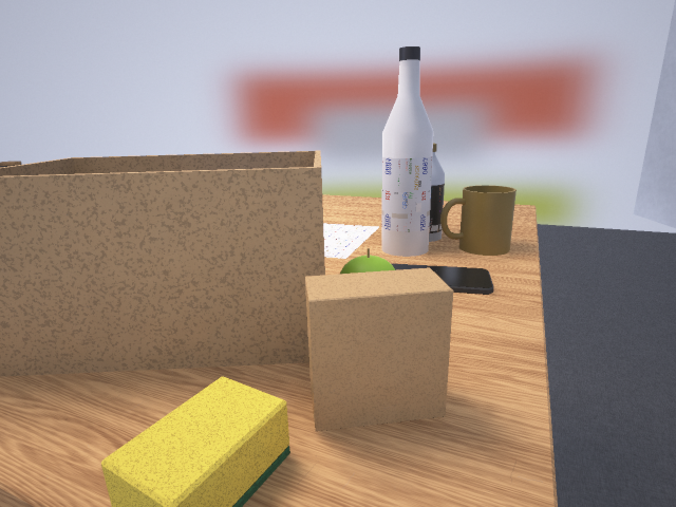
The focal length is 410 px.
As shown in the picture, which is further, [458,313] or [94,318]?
[458,313]

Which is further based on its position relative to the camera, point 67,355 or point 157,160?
point 157,160

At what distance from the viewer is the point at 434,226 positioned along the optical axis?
71.4 centimetres

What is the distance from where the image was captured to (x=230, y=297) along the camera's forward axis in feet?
1.131

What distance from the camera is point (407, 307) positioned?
0.867 feet

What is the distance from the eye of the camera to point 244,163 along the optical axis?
1.643 feet

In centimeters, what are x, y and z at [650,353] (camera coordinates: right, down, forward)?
(151.3, 48.4, 200.2)

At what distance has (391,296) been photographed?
260 mm

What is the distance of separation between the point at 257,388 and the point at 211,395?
77 mm

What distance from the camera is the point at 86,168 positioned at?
0.494 m

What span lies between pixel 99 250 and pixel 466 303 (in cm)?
37.3

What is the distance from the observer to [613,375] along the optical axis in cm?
183.9

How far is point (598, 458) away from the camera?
1.394 metres

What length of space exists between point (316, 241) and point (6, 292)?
25.4 cm

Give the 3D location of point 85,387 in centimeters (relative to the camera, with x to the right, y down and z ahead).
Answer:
(-20.8, 11.0, 34.0)

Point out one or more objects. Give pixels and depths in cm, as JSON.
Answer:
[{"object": "box", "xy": [378, 346], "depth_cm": 27.0}, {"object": "bottle", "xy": [407, 165], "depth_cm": 60.3}, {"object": "mug", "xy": [483, 220], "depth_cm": 62.6}]

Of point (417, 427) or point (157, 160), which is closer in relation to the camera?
point (417, 427)

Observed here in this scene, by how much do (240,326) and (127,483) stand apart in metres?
0.161
